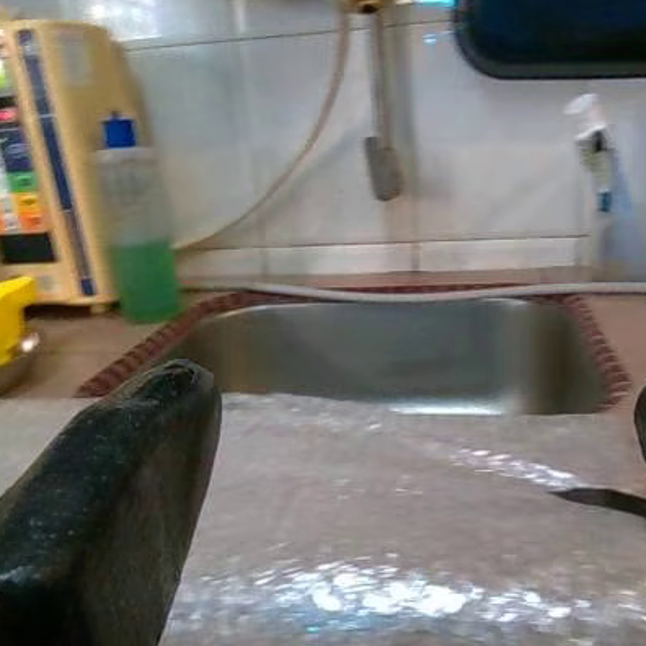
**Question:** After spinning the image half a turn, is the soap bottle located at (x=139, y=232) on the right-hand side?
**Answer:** yes

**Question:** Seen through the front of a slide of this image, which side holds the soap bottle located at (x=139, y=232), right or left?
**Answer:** left

